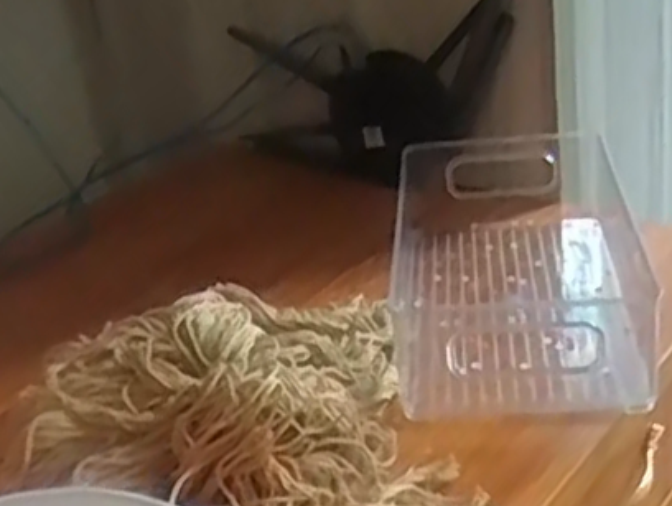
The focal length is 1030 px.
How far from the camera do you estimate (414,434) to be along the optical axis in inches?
23.18

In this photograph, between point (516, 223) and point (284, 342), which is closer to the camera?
point (284, 342)

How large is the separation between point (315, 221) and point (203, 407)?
409 mm

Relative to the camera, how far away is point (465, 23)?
2.673 feet

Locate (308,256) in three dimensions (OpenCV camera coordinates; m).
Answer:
(-0.024, 0.003, 0.895)

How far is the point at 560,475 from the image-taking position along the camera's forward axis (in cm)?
59.2

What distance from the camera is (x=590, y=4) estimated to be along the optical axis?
828mm

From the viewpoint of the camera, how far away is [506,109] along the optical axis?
0.82 meters

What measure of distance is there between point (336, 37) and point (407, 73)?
0.286ft

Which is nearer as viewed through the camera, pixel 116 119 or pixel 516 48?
pixel 516 48

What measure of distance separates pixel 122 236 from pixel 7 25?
0.856 ft

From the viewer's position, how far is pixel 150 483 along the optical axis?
0.51m

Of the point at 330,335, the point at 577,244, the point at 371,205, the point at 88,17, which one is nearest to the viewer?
the point at 330,335

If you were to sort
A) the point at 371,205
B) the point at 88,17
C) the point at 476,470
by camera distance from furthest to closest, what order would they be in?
1. the point at 88,17
2. the point at 371,205
3. the point at 476,470

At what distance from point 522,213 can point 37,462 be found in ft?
1.40

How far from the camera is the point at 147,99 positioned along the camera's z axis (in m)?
1.07

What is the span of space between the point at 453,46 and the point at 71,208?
0.39m

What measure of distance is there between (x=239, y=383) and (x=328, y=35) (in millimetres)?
478

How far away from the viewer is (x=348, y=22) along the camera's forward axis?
0.90 metres

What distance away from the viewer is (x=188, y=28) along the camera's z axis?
1.02m

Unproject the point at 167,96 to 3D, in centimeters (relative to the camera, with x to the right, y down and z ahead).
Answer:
(-17.5, -16.2, 106.2)

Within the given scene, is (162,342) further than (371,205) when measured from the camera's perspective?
No

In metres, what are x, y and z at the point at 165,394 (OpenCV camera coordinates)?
(-0.090, 0.075, 0.549)
